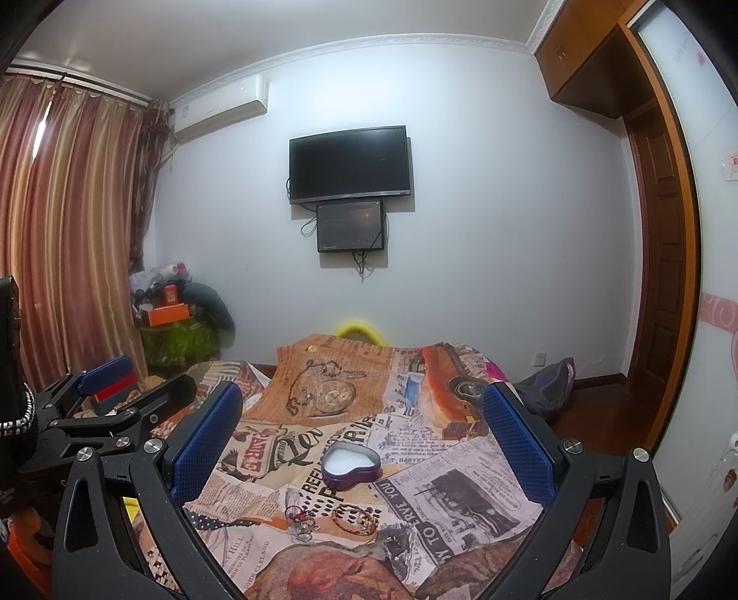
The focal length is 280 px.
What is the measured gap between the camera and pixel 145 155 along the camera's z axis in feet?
5.080

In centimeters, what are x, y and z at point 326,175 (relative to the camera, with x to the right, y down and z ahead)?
(-19.6, -75.2, 153.5)

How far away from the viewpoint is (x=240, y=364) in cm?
124.1

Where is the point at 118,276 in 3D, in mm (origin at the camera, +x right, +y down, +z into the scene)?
(-1646, -195, 1415)

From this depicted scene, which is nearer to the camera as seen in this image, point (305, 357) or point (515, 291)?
point (305, 357)

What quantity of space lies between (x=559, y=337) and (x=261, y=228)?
2.079 metres

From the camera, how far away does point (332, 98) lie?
4.899 ft

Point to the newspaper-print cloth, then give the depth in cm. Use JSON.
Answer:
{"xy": [461, 484], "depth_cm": 36.7}

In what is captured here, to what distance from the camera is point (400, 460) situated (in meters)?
0.459

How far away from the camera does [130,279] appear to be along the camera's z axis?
1568 mm

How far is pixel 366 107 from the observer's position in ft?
4.831

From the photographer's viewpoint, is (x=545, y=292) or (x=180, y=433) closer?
(x=180, y=433)

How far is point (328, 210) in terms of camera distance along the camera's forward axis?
157.0 centimetres

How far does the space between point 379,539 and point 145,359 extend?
200.3 centimetres

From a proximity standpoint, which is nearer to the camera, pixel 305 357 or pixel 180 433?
pixel 180 433

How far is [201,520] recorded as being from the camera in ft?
0.932

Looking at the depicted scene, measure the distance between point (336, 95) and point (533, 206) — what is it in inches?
56.11

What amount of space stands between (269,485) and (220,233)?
5.953 ft
